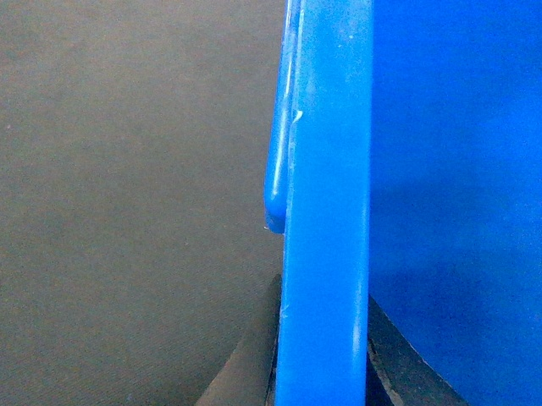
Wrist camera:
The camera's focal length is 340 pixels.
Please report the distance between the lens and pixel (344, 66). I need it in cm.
Around 7.0 cm.

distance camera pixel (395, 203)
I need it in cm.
The depth is 23.2 cm.

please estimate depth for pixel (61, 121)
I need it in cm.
The depth is 45.9 cm.

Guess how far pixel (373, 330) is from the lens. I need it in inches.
Estimated at 3.0 in.

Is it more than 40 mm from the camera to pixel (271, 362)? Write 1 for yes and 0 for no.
1

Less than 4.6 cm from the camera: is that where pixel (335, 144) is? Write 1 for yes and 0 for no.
0

